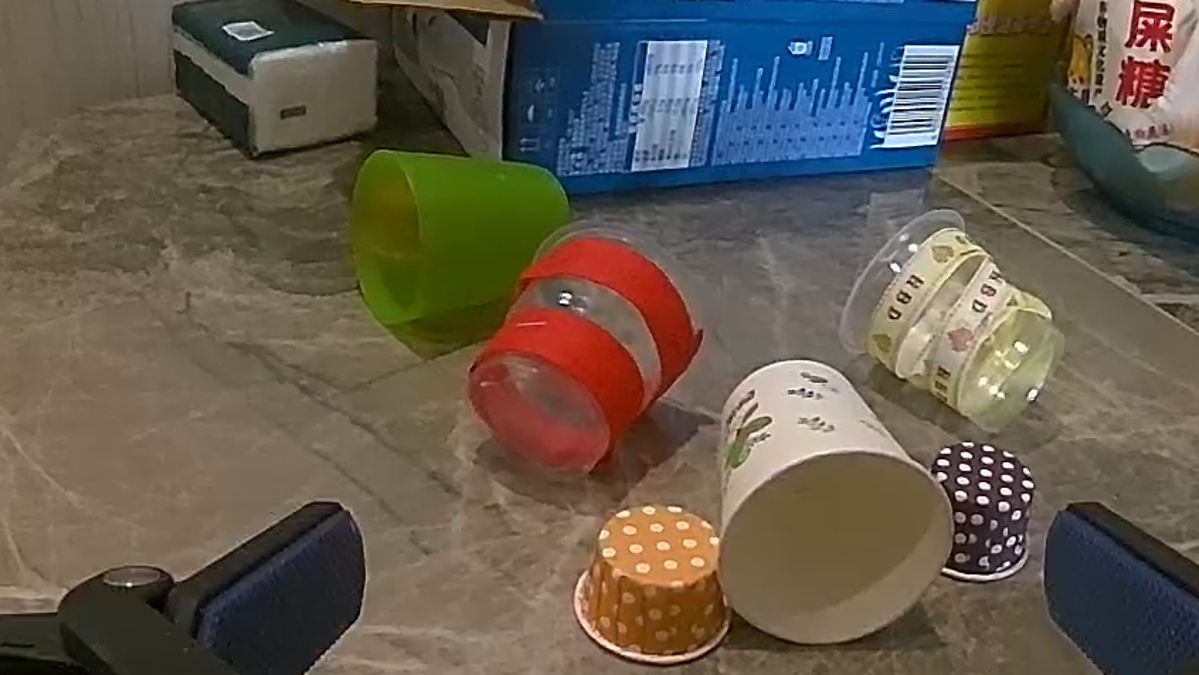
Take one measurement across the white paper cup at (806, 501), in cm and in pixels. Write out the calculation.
Actual span ≈ 6.7 cm
Edges: (719, 501), (947, 501)
Span in the image = 947 - 719 = 228 px
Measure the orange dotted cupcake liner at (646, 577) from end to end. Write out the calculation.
Actual span ≈ 4.8 cm
Edges: (636, 508), (660, 663)
Span in the image = sqrt((660 - 636)^2 + (663 - 508)^2) = 157 px
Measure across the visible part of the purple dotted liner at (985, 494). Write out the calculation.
Actual span ≈ 5.0 cm
Edges: (978, 443), (998, 581)
Span in the image = sqrt((998 - 978)^2 + (581 - 443)^2) = 139 px
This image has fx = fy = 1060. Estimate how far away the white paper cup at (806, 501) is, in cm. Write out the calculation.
Depth = focal length * actual span / span in the image = 1060 * 6.7 / 228 = 31.1 cm
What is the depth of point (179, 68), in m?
0.64
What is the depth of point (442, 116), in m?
0.65
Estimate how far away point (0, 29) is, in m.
0.58
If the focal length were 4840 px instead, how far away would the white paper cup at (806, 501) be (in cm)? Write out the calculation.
Depth = focal length * actual span / span in the image = 4840 * 6.7 / 228 = 142.2 cm
